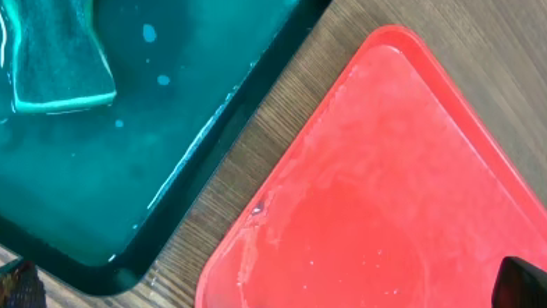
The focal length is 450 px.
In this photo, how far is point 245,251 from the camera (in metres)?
0.33

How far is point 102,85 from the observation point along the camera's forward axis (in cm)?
24.4

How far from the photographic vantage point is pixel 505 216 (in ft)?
1.57

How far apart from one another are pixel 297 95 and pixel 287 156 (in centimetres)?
5.3

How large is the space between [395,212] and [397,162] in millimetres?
44

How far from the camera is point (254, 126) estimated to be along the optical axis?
1.086 feet

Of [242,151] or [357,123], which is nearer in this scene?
[242,151]

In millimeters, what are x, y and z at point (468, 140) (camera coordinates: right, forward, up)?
(192, 445, 14)

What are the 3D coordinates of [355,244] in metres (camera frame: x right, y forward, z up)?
(0.067, 0.378, -0.074)

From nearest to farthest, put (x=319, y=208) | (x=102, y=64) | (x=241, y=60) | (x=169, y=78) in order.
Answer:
1. (x=102, y=64)
2. (x=169, y=78)
3. (x=241, y=60)
4. (x=319, y=208)

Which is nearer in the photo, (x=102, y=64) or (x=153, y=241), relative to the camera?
(x=102, y=64)

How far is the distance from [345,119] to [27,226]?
9.42 inches

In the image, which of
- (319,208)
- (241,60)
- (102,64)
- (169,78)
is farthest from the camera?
(319,208)

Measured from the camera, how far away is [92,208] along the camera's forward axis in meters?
0.27

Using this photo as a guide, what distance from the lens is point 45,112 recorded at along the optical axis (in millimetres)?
248

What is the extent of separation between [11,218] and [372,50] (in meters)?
0.29

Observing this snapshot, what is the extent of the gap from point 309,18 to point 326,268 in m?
0.19

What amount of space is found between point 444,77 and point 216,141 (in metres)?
0.23

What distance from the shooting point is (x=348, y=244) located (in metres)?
0.37

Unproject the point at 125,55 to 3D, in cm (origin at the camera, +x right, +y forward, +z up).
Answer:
(-9.3, 28.0, 6.2)

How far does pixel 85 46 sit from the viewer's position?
0.24 m

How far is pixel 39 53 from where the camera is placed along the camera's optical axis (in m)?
0.23

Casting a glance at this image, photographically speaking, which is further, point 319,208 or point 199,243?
point 319,208
